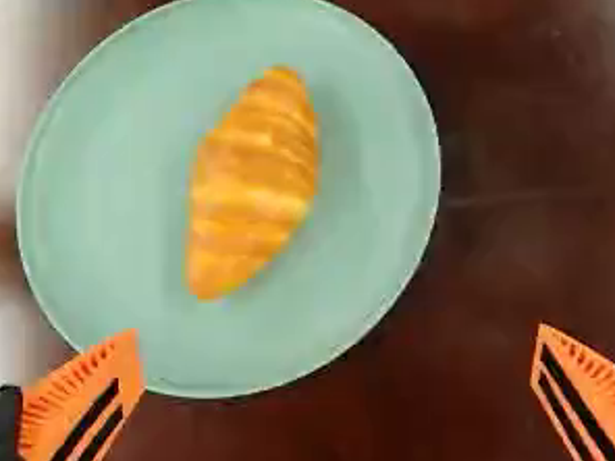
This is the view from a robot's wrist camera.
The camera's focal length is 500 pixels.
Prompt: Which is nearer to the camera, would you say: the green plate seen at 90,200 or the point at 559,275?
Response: point at 559,275

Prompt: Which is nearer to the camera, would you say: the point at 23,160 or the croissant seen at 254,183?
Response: croissant seen at 254,183

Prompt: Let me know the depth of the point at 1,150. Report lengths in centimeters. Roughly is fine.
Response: 35

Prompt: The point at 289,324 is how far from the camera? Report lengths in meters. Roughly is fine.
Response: 0.27

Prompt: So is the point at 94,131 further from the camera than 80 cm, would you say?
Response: no

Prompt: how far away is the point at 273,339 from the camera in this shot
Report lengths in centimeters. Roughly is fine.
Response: 27

